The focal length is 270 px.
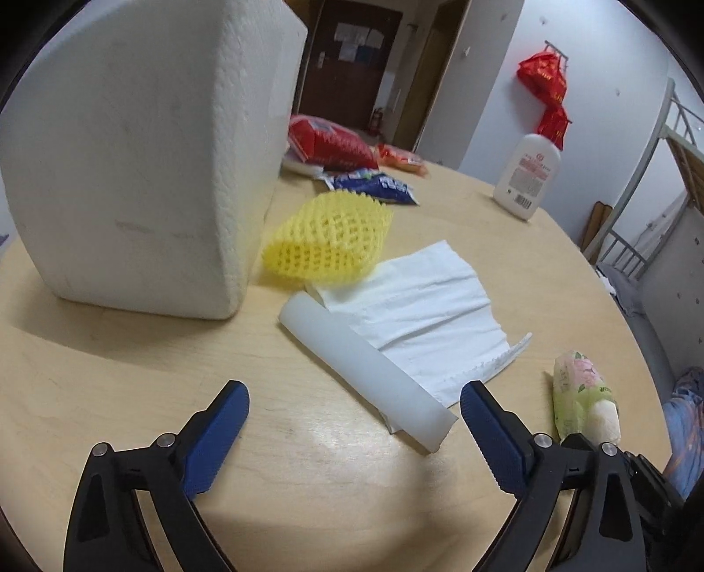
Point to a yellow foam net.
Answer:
(327, 237)

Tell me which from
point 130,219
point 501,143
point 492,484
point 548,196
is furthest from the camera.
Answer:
point 548,196

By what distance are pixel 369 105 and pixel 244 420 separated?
4.159m

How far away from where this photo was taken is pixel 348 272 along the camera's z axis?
0.156m

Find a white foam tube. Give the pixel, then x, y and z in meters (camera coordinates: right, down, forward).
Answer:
(364, 369), at (0.006, 0.031, 0.131)

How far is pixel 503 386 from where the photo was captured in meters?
0.154

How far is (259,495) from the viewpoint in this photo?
90 mm

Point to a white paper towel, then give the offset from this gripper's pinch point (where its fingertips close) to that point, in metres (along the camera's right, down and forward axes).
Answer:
(423, 304), offset (0.043, -0.036, 0.035)

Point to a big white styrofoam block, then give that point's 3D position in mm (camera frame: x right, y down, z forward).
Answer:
(141, 167), at (-77, -50, 65)

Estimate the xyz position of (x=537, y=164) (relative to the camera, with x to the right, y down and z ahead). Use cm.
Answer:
(28.2, -21.8, 30.4)

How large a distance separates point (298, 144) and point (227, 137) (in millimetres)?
200

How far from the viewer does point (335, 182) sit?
0.245 m

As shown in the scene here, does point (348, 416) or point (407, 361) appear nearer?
point (348, 416)

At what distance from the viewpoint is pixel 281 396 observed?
0.403 ft

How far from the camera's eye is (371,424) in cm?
12.3

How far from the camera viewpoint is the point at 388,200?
268 millimetres

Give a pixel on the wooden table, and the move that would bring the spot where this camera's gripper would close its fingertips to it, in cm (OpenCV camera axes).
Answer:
[132, 396], offset (-11.2, 1.1, -3.3)

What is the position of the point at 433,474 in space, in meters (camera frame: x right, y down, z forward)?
(0.039, 0.083, 0.111)

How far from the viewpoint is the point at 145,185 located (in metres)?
0.071

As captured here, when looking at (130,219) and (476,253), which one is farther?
(476,253)

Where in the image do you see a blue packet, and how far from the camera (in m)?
(378,185), 0.259 m

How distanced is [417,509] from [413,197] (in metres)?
0.296

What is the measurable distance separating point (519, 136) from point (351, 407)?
1.795 m
